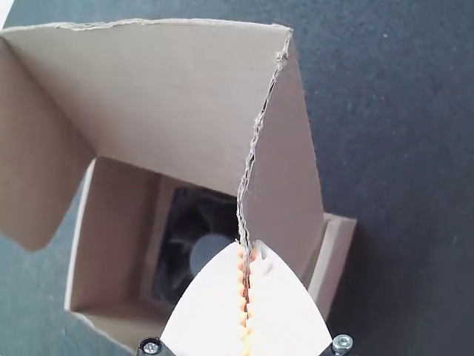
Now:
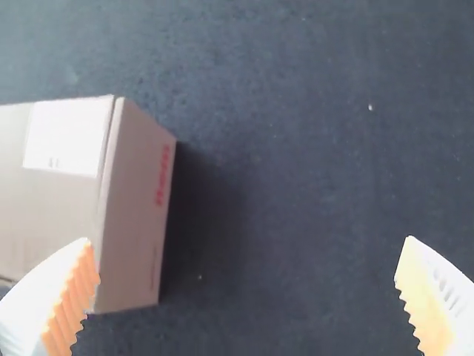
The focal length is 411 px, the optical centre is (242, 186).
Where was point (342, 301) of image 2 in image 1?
out of view
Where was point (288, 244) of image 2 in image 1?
[439, 343]
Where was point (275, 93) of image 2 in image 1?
[463, 192]
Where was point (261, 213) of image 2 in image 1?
[425, 313]
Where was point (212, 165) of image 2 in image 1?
[390, 256]
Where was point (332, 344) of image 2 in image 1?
out of view
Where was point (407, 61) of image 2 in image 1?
out of view
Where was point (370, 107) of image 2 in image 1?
out of view
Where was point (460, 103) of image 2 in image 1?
out of view
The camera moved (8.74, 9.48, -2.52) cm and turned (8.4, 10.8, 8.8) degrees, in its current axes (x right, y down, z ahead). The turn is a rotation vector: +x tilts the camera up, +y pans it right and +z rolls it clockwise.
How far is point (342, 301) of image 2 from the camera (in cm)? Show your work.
In image 1: out of view, so can't triangulate
Estimated depth ~ 26.6 cm
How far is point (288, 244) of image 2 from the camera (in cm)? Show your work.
In image 1: (439, 343)
Lens distortion: too large to triangulate
Estimated depth ~ 28.4 cm
